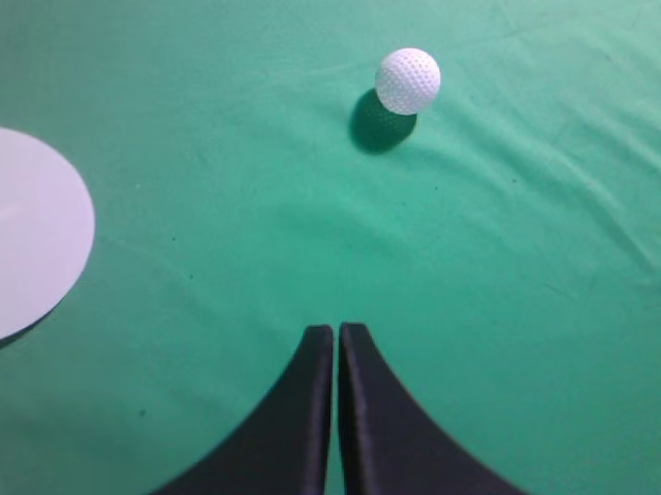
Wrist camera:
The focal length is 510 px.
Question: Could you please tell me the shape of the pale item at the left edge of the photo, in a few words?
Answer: Round and flat

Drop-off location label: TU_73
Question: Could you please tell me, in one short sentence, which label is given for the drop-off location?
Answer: The drop-off location label is TU_73.

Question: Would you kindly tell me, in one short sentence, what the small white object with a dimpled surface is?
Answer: It is a golf ball.

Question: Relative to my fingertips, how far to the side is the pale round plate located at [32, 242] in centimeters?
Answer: 16.1 centimeters left.

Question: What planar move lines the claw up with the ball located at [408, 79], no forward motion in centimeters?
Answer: 4.2 centimeters right and 4.8 centimeters up.

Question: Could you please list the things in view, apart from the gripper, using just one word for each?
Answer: Ball, plate, cloth

